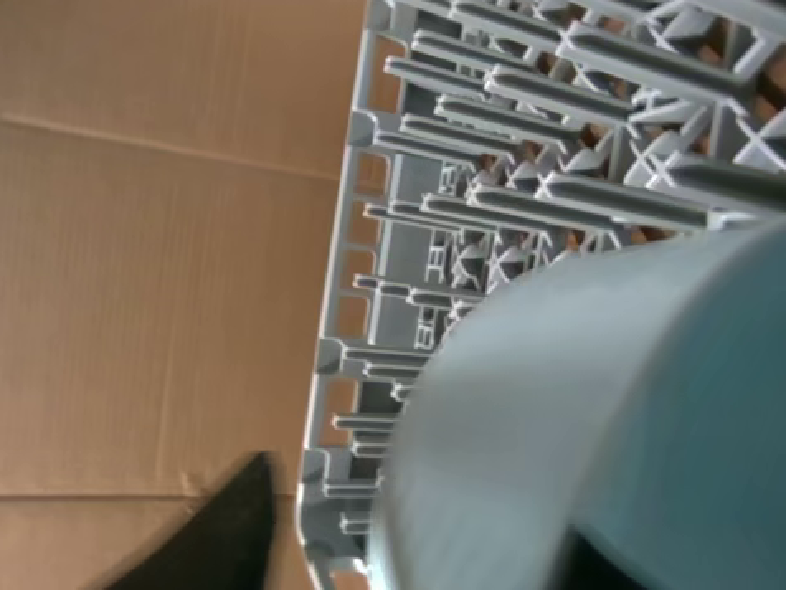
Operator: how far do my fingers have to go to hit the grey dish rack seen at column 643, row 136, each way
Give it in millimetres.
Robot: Right 129mm, up 28mm and forward 188mm.
